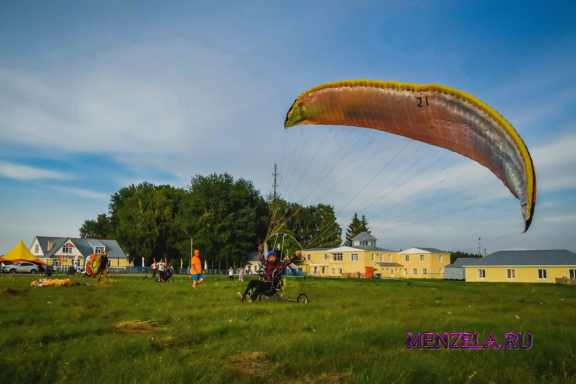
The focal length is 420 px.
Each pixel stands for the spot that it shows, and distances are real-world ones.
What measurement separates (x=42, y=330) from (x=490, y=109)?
25.6 feet

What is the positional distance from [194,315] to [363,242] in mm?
71921

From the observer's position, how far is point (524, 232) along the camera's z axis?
6.02 metres

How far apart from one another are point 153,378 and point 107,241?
7302 centimetres

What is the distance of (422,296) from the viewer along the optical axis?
16.8 meters

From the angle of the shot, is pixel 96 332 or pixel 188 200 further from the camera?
pixel 188 200

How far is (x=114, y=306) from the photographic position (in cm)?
989

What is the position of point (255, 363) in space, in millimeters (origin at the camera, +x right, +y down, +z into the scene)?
(-391, 2042, 5035)

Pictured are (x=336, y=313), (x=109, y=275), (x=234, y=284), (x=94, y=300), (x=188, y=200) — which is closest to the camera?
(x=336, y=313)

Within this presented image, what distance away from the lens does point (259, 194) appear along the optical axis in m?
77.4

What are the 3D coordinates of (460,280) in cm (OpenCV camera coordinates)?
(2644, 1346, 6475)

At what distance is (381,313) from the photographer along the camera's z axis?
396 inches

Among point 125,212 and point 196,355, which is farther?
point 125,212

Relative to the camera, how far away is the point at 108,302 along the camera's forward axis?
1076cm

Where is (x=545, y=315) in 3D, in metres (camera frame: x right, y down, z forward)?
(6.35, 3.05, 10.46)

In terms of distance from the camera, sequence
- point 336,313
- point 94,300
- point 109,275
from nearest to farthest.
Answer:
point 336,313 < point 94,300 < point 109,275

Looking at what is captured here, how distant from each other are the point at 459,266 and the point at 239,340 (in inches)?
2635

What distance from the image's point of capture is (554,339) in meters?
6.89

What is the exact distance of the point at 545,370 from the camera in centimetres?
533

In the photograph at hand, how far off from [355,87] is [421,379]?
579 centimetres

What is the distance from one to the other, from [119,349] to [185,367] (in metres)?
1.30

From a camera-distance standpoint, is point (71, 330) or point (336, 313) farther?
point (336, 313)

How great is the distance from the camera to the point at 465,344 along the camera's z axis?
6543 mm
